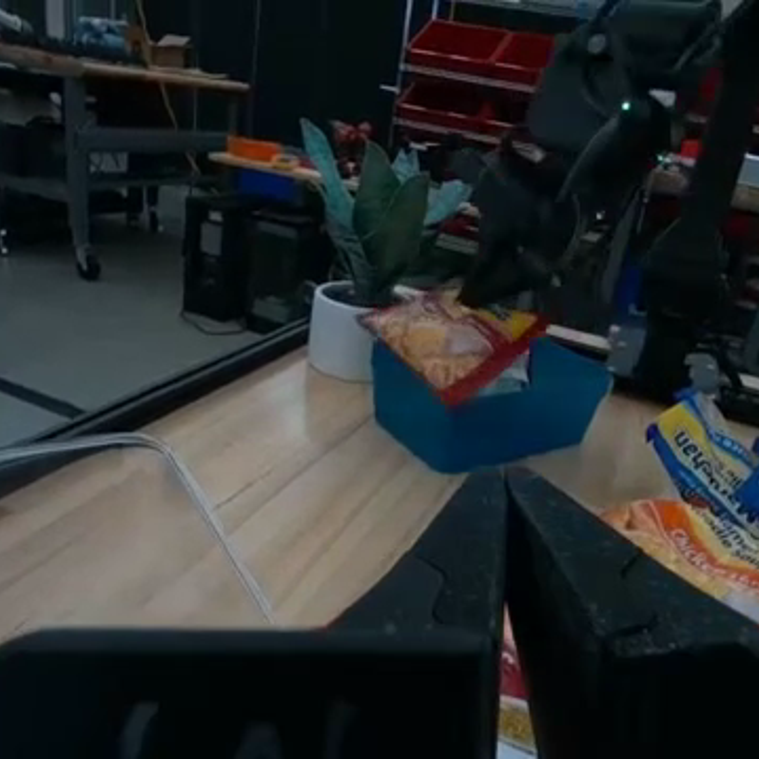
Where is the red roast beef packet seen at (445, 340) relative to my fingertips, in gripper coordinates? Left 14 millimeters / down 88 millimeters / forward 397 millimeters
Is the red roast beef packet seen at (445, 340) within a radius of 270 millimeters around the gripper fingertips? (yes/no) No
